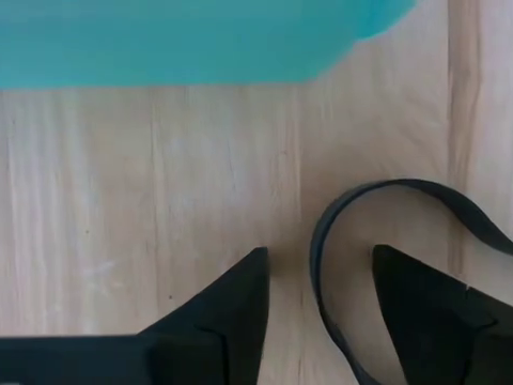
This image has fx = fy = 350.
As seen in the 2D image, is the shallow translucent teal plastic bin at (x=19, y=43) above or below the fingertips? Above
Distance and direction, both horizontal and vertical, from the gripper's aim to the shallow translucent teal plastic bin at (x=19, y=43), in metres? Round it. 0.09 left, 0.06 up
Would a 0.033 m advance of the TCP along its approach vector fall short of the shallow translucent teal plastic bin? No
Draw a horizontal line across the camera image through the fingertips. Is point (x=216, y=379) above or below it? Below
